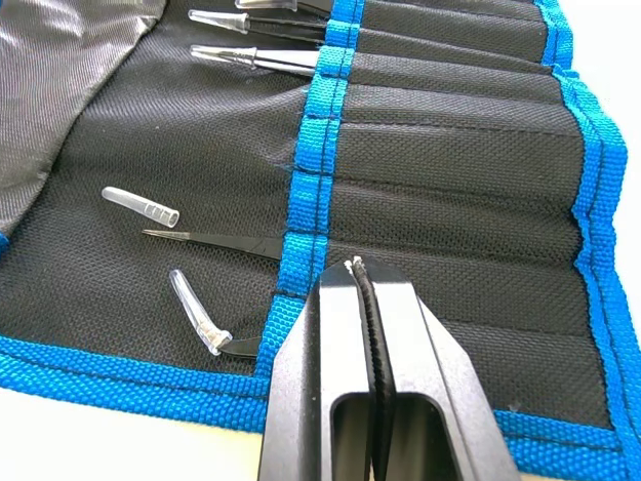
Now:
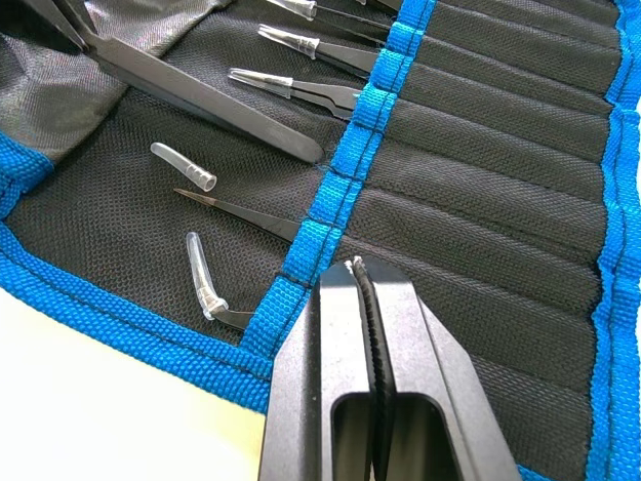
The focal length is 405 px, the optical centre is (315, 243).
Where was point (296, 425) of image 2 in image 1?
on the gripper
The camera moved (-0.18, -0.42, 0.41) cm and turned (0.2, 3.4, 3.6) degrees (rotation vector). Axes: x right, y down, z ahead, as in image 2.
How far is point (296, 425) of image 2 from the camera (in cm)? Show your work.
Match in image 1: it moves with the camera, so can't triangulate
Depth: about 5.6 cm
